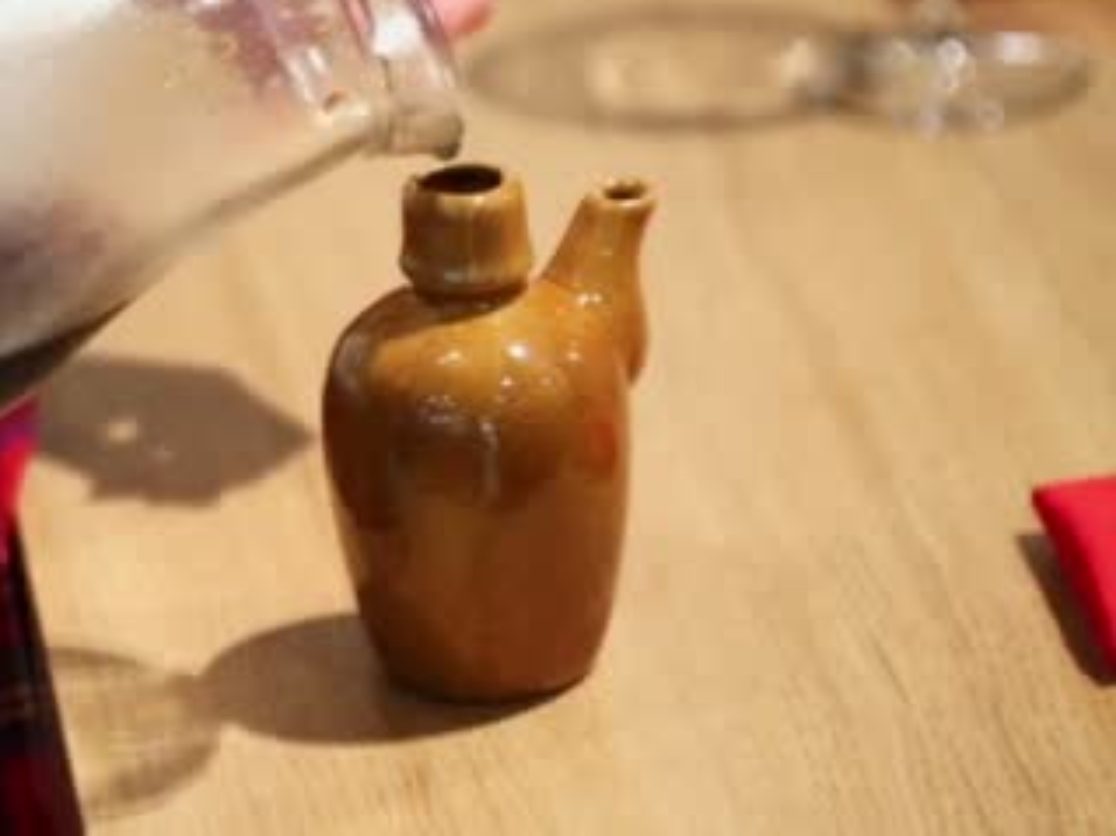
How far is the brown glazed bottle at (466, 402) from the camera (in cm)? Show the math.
Opposite edges: (503, 170), (446, 702)
True span: about 12.3 cm
Span in pixels = sqrt((503 - 446)^2 + (702 - 170)^2) = 535 px
Focal length: about 4350 px
Depth = focal length * true span / span in pixels = 4350 * 12.3 / 535 = 100.0 cm
